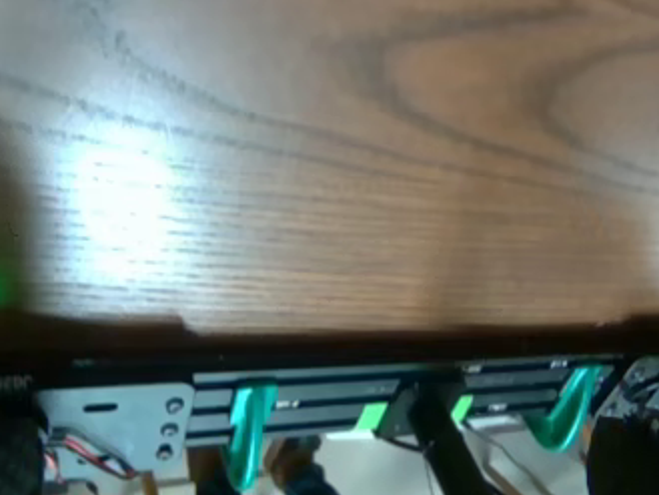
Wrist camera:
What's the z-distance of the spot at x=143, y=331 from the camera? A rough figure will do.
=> 33 centimeters, roughly.
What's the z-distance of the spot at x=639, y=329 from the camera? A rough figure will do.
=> 48 centimeters, roughly.
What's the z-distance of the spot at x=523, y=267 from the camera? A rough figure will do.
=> 39 centimeters, roughly.
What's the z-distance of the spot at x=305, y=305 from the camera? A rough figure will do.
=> 35 centimeters, roughly.
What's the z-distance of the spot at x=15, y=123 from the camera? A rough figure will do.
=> 24 centimeters, roughly.
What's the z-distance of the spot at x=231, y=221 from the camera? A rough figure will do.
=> 30 centimeters, roughly.
